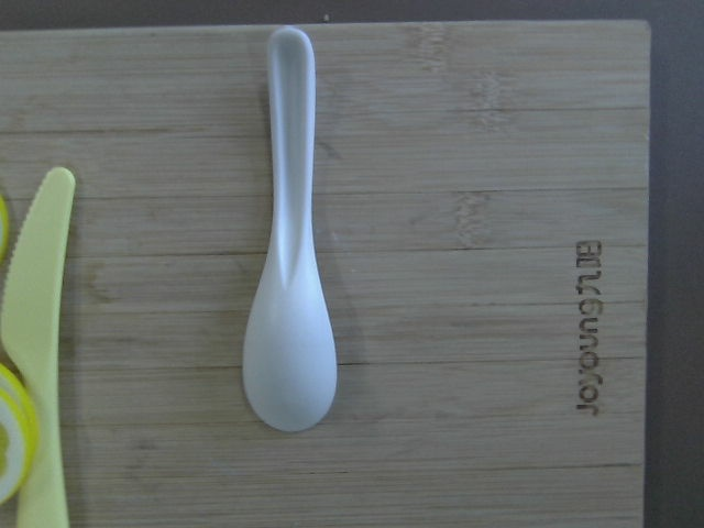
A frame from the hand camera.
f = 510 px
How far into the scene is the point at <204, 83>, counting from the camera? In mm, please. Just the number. 199
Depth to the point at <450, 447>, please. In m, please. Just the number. 0.211
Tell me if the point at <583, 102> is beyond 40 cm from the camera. No.
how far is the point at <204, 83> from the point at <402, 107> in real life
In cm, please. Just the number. 7.8
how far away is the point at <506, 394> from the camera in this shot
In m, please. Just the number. 0.210
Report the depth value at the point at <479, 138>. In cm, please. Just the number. 20.2
